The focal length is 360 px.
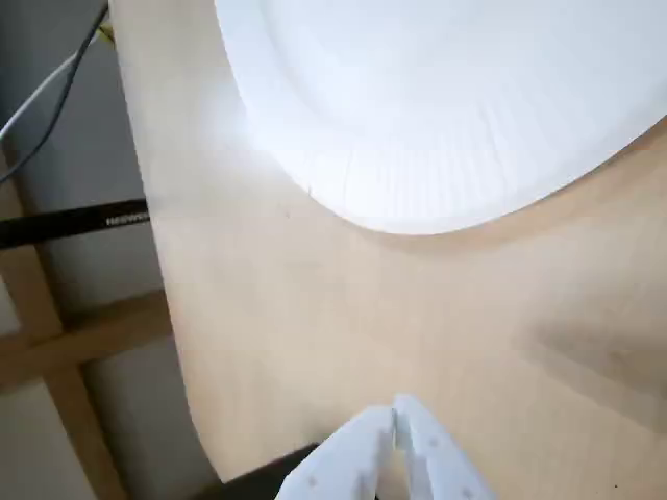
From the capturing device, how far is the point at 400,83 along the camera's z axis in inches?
3.86

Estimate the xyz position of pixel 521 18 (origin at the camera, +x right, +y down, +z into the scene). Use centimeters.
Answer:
(4.4, -5.2, 7.3)

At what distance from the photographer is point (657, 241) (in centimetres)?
6.7

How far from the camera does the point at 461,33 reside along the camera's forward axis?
8.3cm

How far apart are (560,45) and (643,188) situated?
3.1 centimetres

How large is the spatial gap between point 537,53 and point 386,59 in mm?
40

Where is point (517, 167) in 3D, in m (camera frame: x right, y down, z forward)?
(0.046, -0.023, 0.078)

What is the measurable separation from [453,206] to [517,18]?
0.131 feet

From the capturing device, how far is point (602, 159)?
6.8 cm

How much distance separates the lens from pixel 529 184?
0.252 feet

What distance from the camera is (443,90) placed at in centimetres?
8.9

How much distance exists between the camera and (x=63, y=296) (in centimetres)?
64.2

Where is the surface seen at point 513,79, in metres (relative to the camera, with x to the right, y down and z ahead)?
(0.044, -0.041, 0.076)

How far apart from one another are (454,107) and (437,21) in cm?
2.1

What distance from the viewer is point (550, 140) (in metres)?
0.073

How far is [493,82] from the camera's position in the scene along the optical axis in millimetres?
79
